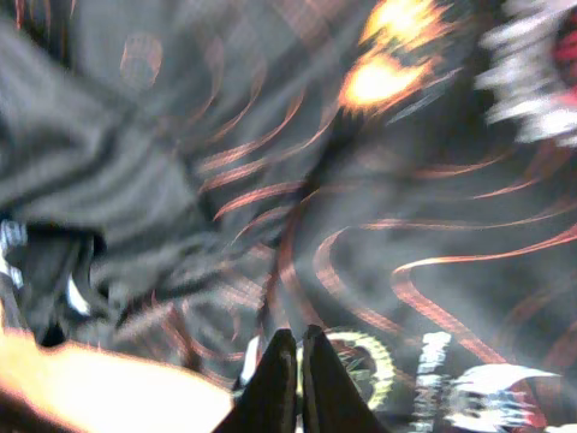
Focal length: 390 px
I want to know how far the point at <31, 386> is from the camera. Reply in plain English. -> Measured from the camera, the point at <31, 386> is 13.5 in away.
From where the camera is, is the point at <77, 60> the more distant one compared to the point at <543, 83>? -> yes
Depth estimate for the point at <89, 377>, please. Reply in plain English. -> The estimated depth of the point at <89, 377> from the camera is 11.8 in.
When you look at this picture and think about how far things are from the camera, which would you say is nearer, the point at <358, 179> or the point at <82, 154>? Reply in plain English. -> Of the point at <358, 179> and the point at <82, 154>, the camera is closer to the point at <358, 179>.
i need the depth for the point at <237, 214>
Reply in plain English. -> The point at <237, 214> appears at a camera distance of 7.1 in.
